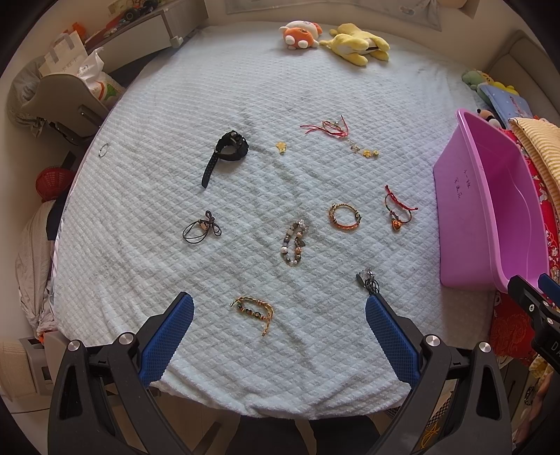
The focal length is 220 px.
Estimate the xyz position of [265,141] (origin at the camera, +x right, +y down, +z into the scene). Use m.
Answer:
(-0.033, -0.203, 0.441)

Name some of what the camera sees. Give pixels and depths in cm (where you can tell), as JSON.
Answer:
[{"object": "heart charm", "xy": [397, 225], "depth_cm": 37.6}, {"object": "black watch", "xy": [228, 150], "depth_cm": 44.8}, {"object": "orange bangle", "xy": [345, 217]}, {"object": "beaded bracelet", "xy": [294, 241]}, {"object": "pale blue quilted bed cover", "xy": [139, 217], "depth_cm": 40.6}, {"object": "gold bracelet", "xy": [253, 309]}]

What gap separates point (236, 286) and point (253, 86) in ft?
1.730

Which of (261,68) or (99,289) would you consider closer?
(99,289)

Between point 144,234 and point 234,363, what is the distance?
318 mm

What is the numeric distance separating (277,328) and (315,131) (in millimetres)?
418

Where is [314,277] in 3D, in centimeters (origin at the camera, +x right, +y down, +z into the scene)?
(5.8, 7.3, 36.2)

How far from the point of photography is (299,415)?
283 mm

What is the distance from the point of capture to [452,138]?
31.5 cm

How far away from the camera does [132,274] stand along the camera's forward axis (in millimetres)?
366

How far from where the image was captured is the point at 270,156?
431 mm

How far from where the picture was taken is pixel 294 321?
33.7 cm

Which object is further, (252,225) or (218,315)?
(252,225)

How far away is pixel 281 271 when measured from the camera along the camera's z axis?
14.31 inches

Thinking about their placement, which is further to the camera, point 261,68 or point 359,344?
point 261,68

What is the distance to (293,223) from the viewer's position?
1.281 feet

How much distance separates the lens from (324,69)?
0.529 meters

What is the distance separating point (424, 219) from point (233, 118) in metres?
0.502
